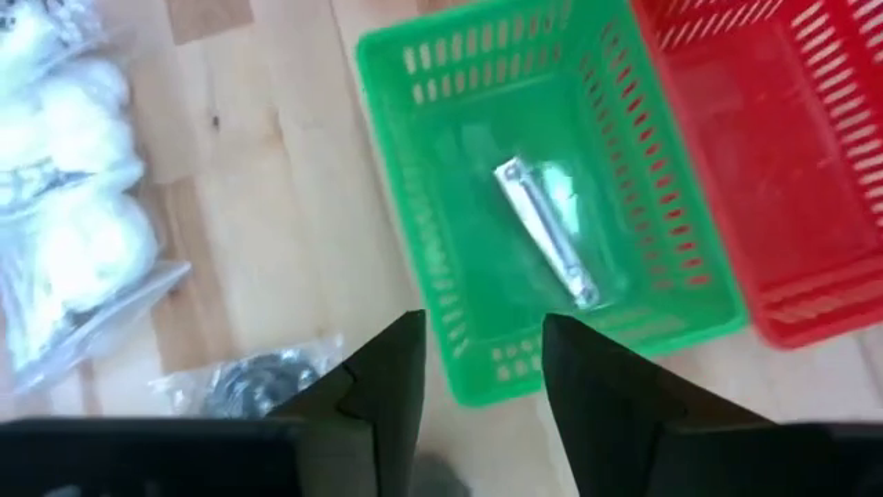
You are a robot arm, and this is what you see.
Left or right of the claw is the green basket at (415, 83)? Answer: For the green basket at (415, 83), it's left.
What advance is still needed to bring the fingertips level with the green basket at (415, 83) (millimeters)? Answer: About 128 mm.
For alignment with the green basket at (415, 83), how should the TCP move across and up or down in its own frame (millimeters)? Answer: The gripper should go 23 mm left and 55 mm up.
